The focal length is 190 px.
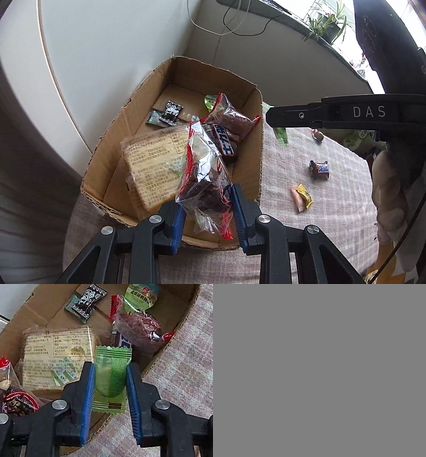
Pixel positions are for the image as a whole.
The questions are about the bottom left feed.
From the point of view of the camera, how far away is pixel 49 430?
7.1cm

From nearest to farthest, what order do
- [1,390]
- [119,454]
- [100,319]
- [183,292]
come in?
1. [1,390]
2. [183,292]
3. [119,454]
4. [100,319]

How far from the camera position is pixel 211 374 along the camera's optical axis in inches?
8.37

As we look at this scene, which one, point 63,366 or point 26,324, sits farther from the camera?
point 26,324

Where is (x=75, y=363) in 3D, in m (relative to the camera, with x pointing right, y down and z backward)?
(-0.036, -0.008, -0.218)

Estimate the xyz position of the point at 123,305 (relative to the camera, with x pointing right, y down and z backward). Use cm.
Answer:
(1.8, -6.7, -18.9)

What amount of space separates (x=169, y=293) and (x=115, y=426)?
0.615 feet

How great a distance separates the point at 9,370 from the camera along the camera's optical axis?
0.496 feet

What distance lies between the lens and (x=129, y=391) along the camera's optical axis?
0.343 ft

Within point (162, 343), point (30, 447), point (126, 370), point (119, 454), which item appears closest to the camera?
point (30, 447)

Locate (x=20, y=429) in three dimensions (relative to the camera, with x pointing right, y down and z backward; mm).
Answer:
(-37, 28, -77)

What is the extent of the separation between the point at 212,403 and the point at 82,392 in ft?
0.61

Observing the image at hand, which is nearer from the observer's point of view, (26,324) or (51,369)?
(51,369)

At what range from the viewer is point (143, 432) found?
77 millimetres

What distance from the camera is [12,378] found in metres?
0.15

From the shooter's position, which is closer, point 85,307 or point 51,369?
point 51,369

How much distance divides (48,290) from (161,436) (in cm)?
23.4

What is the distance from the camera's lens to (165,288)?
8.99 inches

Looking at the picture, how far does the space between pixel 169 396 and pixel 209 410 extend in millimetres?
56

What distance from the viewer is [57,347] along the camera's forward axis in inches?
8.60

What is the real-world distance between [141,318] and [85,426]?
0.14m

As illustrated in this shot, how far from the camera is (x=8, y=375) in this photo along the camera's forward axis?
5.92 inches

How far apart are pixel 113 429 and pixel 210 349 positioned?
0.16 m
